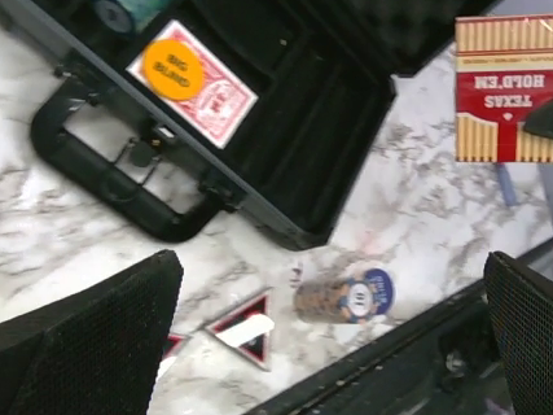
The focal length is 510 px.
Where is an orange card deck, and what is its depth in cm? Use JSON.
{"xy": [512, 57], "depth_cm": 30.9}
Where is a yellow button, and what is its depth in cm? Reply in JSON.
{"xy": [172, 68], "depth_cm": 38.9}
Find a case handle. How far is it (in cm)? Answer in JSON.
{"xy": [60, 148], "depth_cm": 33.7}
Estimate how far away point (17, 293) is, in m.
0.322
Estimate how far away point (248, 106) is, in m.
0.435
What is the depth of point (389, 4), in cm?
51.7
